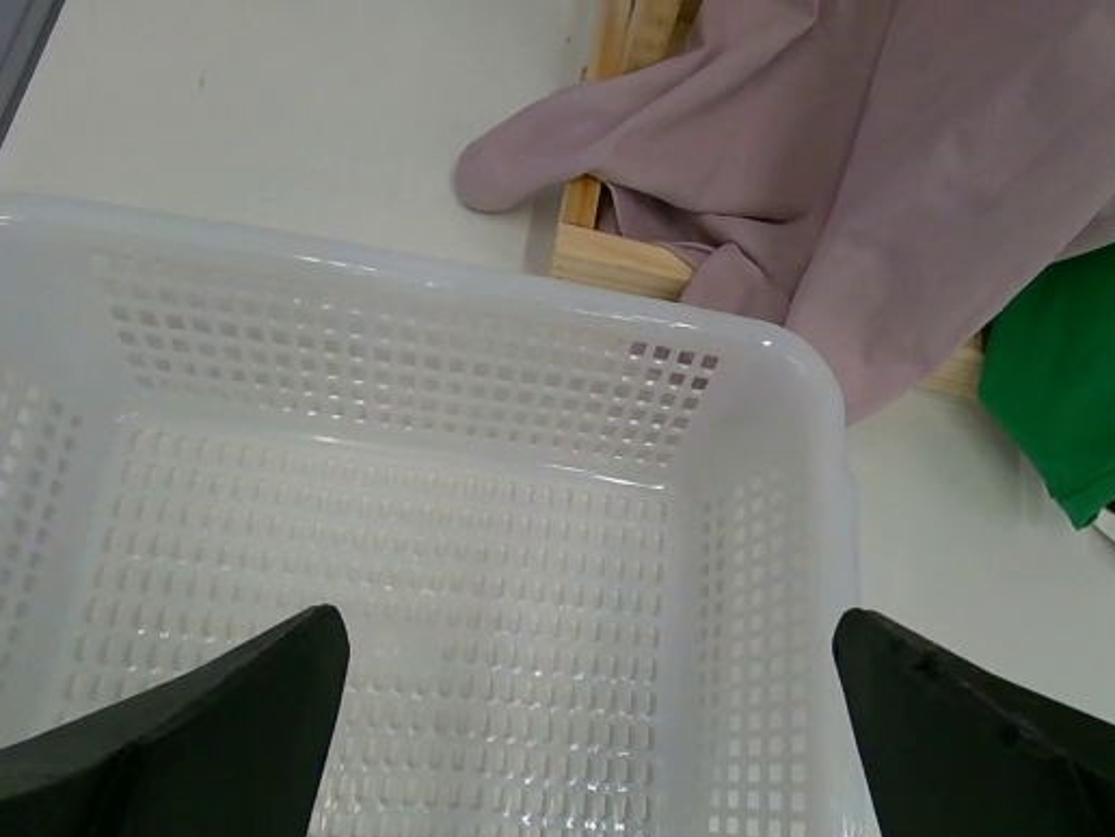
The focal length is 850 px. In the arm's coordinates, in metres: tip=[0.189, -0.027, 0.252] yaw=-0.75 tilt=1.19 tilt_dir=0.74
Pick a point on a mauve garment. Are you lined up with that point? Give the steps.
Mauve garment: pixel (867, 167)
Spot straight below the gripper: (491, 737)
Error right in the image ≈ 0.133 m
Error up in the image ≈ 0.224 m
Image right, in the arm's axes = (cos(yaw), sin(yaw)) = (cos(-0.75), sin(-0.75)) = (0.732, -0.682)
Image up, in the arm's axes = (-sin(yaw), cos(yaw)) = (0.682, 0.732)
Move = error right × image right + error up × image up = 0.133 × (0.732, -0.682) + 0.224 × (0.682, 0.732) = (0.250, 0.073) m
New position = tip + move = (0.189, -0.027) + (0.250, 0.073) = (0.439, 0.046) m
Distance to move = √(0.250² + 0.073²) = 0.260 m
Lined up (within 0.02 m)? 0.260 ≥ 0.02, so no
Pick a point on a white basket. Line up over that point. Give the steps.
White basket: pixel (569, 502)
Spot straight below the gripper: (491, 737)
Error right in the image ≈ 0.032 m
Error up in the image ≈ 0.113 m
Image right, in the arm's axes = (cos(yaw), sin(yaw)) = (cos(-0.75), sin(-0.75)) = (0.732, -0.682)
Image up, in the arm's axes = (-sin(yaw), cos(yaw)) = (0.682, 0.732)
Move = error right × image right + error up × image up = 0.032 × (0.732, -0.682) + 0.113 × (0.682, 0.732) = (0.100, 0.061) m
New position = tip + move = (0.189, -0.027) + (0.100, 0.061) = (0.289, 0.034) m
Distance to move = √(0.100² + 0.061²) = 0.117 m
Lined up to begin with (within 0.02 m)? 0.117 ≥ 0.02, so no
